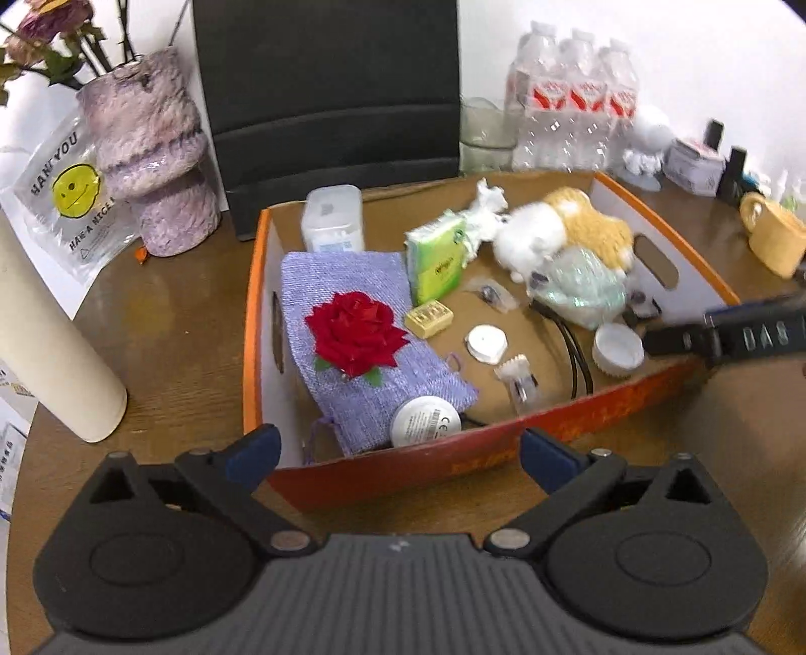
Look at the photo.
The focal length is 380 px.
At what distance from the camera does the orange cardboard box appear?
The depth is 19.3 centimeters.

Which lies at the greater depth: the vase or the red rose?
That would be the vase.

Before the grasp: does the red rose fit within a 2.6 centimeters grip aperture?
no

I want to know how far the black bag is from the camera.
Close to 29.6 centimeters.

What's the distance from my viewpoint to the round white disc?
It's about 19.8 centimeters away.

